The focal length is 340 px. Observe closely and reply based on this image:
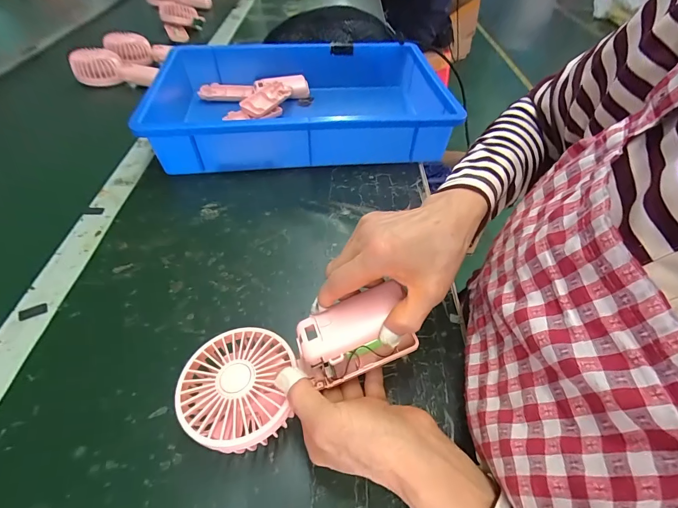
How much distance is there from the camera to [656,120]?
176 millimetres

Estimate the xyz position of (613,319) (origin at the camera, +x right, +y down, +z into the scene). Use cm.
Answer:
(13.2, 3.2, 15.6)

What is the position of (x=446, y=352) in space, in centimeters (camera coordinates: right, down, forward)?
(10.3, 9.4, 31.7)

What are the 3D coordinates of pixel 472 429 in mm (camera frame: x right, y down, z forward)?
(89, 118, 220)

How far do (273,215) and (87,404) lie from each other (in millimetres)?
261

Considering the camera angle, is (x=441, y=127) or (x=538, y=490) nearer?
(x=538, y=490)

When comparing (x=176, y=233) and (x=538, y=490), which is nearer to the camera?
(x=538, y=490)

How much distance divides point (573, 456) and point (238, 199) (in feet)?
1.391

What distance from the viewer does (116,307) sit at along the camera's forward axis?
1.135 ft

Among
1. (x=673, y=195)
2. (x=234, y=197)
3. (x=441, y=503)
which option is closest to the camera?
(x=673, y=195)

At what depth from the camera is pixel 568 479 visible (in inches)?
5.88

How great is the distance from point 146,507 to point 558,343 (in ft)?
0.944

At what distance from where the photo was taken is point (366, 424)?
0.198 meters

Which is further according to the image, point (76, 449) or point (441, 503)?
point (76, 449)

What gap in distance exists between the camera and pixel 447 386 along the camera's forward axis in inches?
11.60

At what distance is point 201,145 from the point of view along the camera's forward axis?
0.452 meters

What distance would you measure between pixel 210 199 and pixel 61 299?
0.189 m

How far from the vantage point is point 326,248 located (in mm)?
404

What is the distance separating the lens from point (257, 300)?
35.2 centimetres

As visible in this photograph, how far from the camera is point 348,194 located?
0.472 m

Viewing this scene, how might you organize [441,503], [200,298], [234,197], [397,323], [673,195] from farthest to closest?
1. [234,197]
2. [200,298]
3. [397,323]
4. [441,503]
5. [673,195]

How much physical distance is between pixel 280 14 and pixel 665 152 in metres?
1.153

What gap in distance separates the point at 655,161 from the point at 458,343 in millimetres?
211
